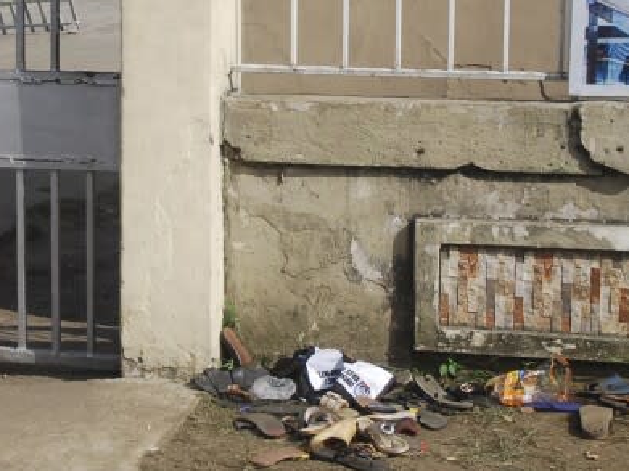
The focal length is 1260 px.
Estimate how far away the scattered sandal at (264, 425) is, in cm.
450.8
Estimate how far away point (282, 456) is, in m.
4.30
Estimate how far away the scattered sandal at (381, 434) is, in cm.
436.7
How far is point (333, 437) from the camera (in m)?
4.31
